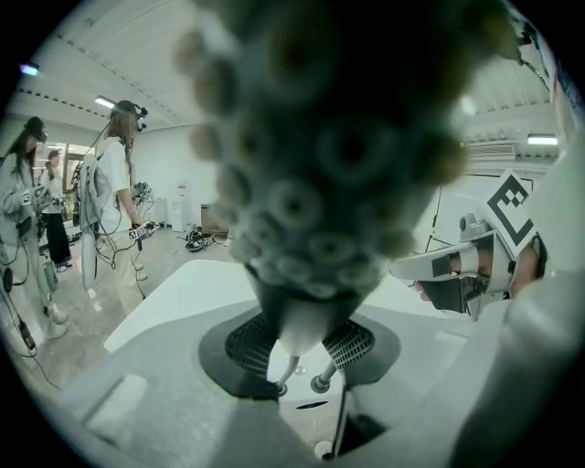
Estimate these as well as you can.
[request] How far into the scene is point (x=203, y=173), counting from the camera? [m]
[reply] 2.56 m
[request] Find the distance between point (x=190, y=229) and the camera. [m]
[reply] 2.53 m
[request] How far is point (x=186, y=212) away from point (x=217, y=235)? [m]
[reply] 1.02 m
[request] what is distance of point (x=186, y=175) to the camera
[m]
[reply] 2.47 m
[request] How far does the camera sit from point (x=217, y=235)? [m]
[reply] 2.50 m
